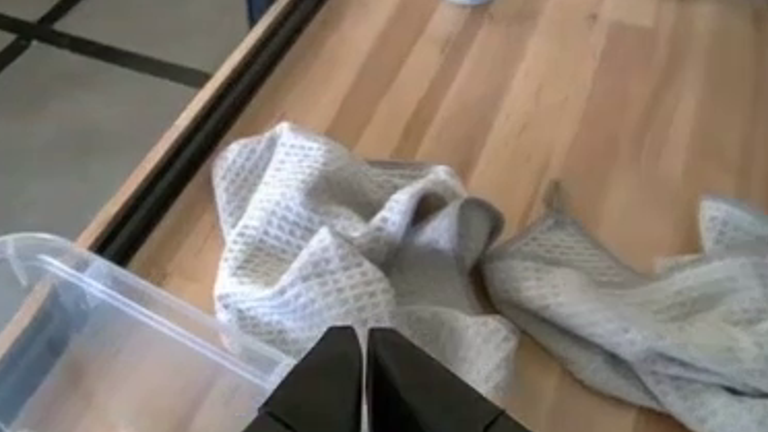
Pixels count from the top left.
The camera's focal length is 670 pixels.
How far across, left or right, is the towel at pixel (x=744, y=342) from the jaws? 21.6 centimeters to the right
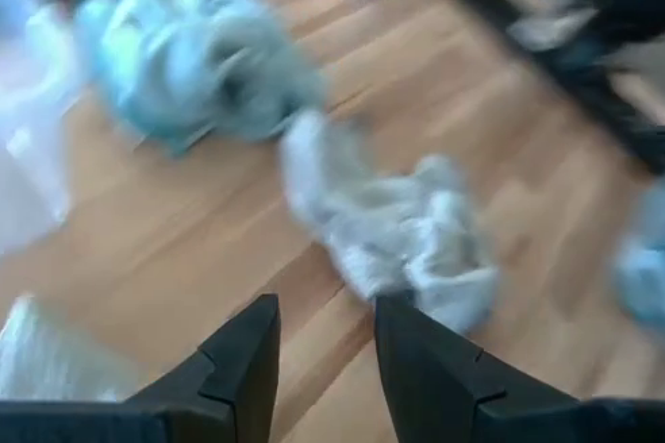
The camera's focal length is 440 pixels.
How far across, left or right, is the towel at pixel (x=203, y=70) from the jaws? 7.7 centimeters to the left
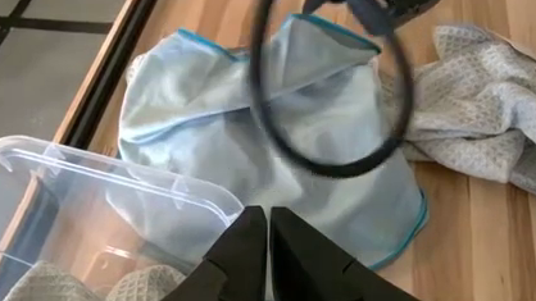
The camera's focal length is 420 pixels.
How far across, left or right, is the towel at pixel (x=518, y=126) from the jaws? 20.8 centimeters to the right
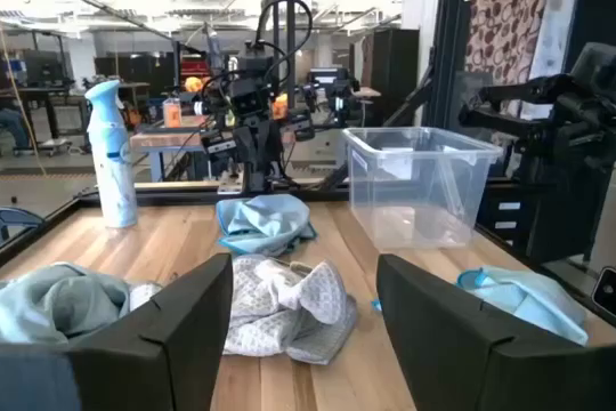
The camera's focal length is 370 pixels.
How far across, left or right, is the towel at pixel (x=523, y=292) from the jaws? 21.6 centimeters to the right
